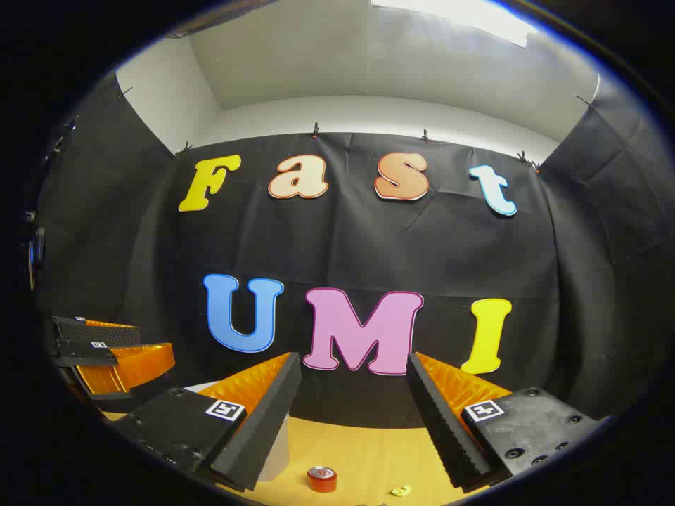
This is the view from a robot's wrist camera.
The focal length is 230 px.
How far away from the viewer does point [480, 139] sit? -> approximately 138.9cm
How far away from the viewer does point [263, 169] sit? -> approximately 81.7cm
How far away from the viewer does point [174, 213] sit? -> approximately 81.2cm
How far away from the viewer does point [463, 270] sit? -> approximately 64.6cm
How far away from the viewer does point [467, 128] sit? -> approximately 139.9cm
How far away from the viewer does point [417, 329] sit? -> approximately 62.3cm
